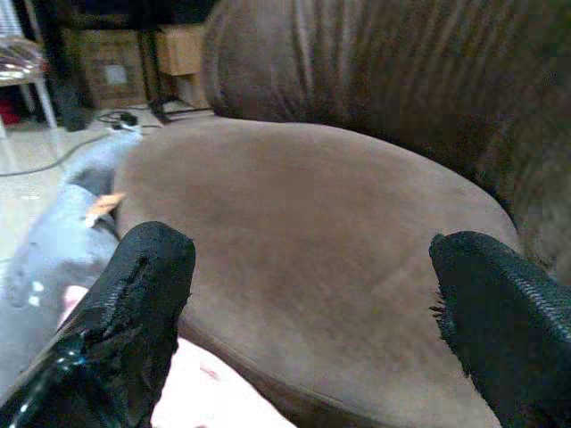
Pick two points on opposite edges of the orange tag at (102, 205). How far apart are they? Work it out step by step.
Real size ≈ 5.7 cm
Endpoints: (85, 220), (118, 193)
Size in pixels = √((118 − 85)² + (220 − 193)²) = 43 px
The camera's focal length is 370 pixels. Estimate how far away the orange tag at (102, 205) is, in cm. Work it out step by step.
Depth = focal length × real size ÷ size in pixels = 370 × 5.7 ÷ 43 = 49.0 cm
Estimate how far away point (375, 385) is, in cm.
28.5
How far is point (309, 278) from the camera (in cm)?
34.1
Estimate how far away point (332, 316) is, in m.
0.314
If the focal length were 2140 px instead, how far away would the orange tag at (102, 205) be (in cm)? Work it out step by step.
Depth = focal length × real size ÷ size in pixels = 2140 × 5.7 ÷ 43 = 283.7 cm
